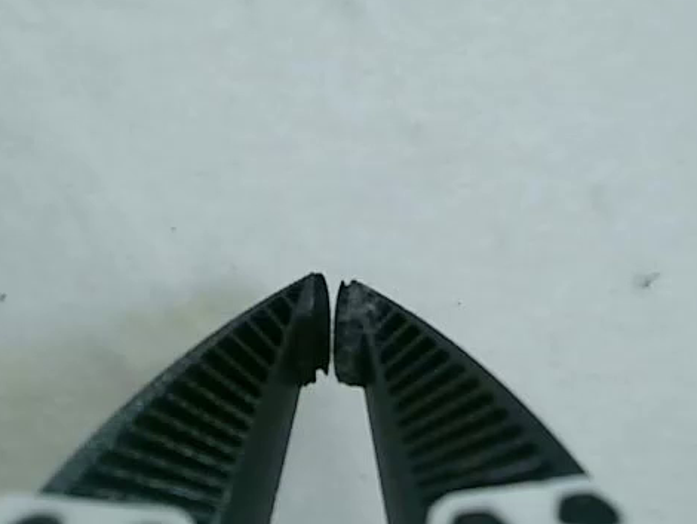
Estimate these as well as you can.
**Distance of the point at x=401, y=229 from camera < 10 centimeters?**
Nope.

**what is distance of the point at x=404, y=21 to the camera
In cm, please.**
16.1 centimeters.

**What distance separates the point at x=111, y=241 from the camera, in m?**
0.145 meters.

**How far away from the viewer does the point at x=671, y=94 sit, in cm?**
18.0 centimeters.

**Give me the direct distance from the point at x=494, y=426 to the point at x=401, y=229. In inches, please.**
2.9 inches.

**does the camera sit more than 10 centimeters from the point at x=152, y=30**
Yep.

